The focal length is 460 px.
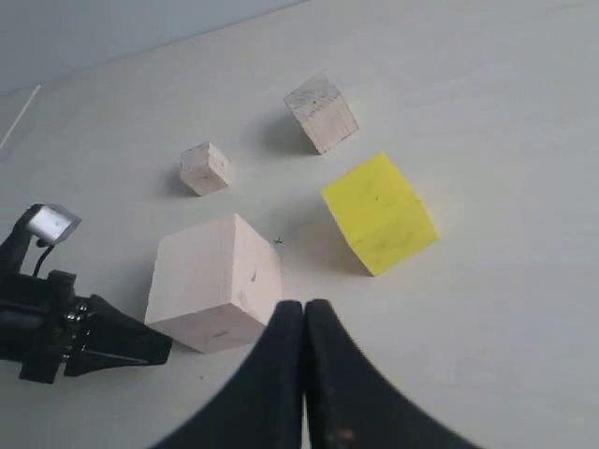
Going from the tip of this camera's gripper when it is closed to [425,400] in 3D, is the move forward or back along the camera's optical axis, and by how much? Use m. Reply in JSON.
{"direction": "forward", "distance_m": 0.195}

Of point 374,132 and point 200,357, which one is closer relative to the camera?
point 200,357

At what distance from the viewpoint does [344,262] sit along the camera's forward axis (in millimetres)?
402

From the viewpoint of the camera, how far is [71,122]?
0.803 m

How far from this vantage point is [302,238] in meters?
0.438

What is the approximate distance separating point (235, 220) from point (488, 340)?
0.205 meters

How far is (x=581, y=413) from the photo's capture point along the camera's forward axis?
0.273 m

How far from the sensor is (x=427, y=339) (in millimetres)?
336

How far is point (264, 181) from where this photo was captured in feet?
1.649

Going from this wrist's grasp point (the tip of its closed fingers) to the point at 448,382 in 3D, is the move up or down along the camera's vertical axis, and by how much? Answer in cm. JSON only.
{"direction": "down", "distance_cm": 8.5}

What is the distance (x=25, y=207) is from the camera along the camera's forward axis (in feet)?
2.338

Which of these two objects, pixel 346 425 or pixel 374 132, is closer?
pixel 346 425

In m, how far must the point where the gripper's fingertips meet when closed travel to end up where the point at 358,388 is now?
0.044

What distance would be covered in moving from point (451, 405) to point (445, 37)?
36.7cm

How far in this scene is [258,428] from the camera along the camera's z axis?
0.065 m

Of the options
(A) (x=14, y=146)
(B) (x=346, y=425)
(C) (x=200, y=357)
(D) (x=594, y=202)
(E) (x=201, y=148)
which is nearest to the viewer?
(B) (x=346, y=425)

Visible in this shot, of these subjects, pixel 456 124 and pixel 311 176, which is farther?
pixel 311 176

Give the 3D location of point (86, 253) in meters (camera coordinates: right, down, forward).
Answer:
(-0.264, 0.057, 0.582)

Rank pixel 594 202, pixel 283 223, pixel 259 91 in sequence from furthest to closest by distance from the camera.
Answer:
pixel 259 91 > pixel 283 223 > pixel 594 202

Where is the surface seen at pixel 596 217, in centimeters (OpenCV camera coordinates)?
(21.0, 0.7, 32.7)

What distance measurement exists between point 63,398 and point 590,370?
466 millimetres

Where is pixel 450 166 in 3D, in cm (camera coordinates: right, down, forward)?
(13.4, -3.5, 40.5)

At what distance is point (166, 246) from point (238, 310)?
0.315ft

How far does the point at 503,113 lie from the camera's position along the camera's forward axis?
1.343 feet

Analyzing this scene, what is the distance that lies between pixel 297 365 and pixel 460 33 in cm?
48.3

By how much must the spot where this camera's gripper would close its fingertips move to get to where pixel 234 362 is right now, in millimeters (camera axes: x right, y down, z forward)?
(-56, 101, 283)

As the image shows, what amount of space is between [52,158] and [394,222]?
25.20 inches
